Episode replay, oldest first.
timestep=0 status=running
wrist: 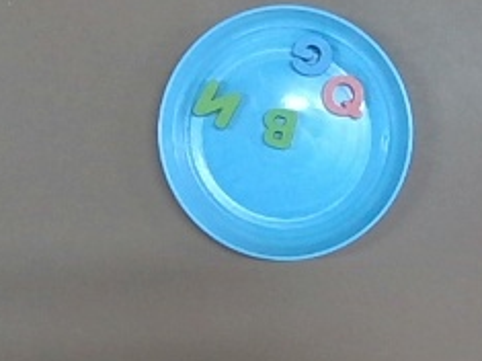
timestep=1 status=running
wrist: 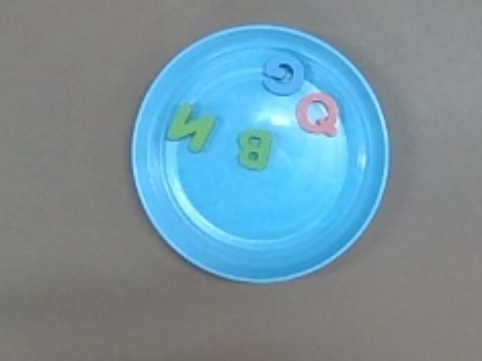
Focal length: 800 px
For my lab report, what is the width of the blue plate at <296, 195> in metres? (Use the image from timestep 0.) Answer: 0.199 meters
